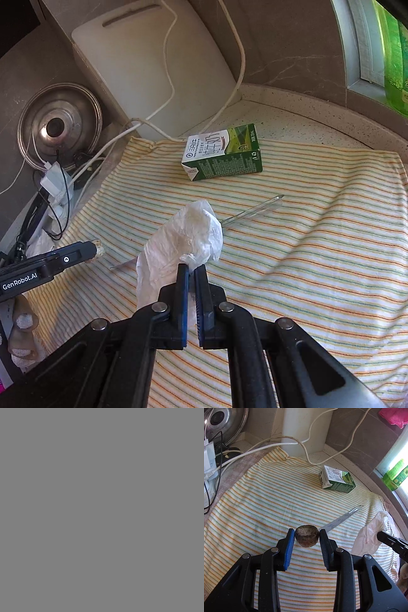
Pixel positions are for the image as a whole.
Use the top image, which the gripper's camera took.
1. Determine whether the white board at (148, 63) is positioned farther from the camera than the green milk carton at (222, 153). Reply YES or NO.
YES
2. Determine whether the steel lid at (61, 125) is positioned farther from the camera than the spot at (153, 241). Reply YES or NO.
YES
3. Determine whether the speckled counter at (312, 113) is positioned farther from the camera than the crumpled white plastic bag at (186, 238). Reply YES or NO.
YES
